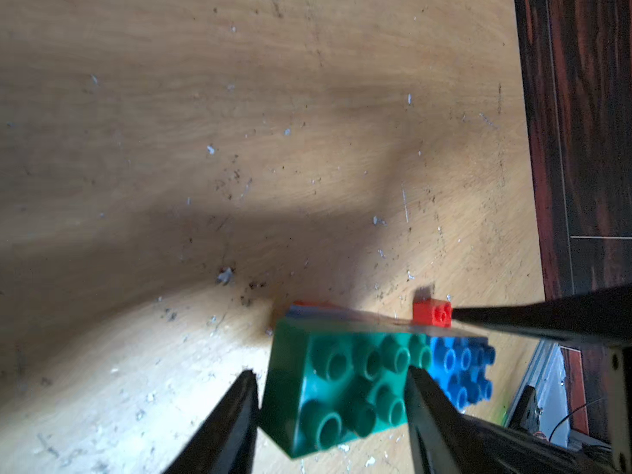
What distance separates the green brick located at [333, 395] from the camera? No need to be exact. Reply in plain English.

Somewhere near 87 mm.

